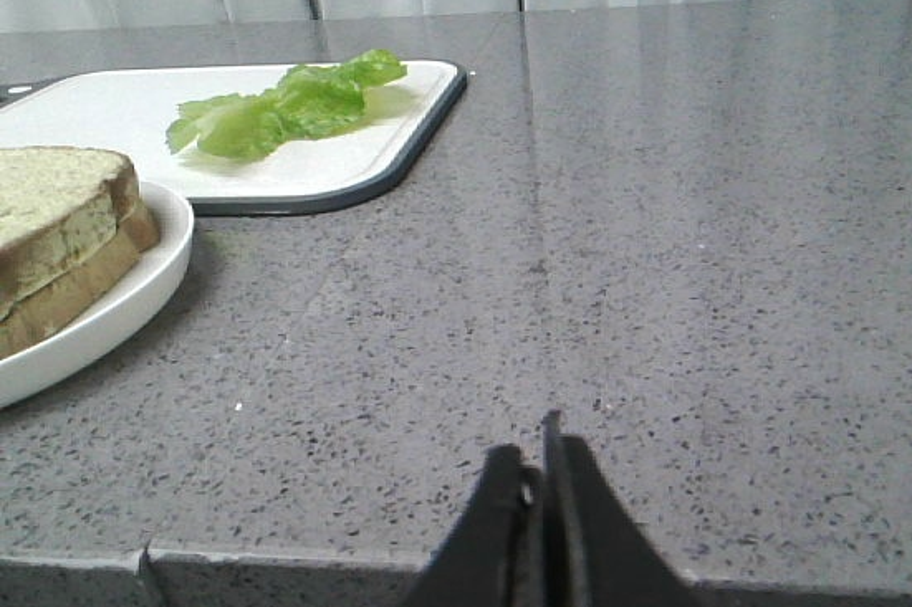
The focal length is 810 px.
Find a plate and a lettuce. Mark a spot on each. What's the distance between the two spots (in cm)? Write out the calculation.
Plate: pixel (144, 288), depth ≈ 28.8 cm
Lettuce: pixel (318, 101), depth ≈ 46.1 cm
Offset across the image ≈ 10.5 cm
Depth offset = 46.1 - 28.8 = 17.3 cm
Straight-line distance = sqrt(offset across the image^2 + depth offset^2) = sqrt(10.5^2 + 17.3^2) = 20.2 cm
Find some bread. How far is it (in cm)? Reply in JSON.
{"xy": [78, 225], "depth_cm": 30.4}
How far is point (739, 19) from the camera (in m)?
0.650
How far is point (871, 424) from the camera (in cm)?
22.7
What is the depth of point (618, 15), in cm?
69.2
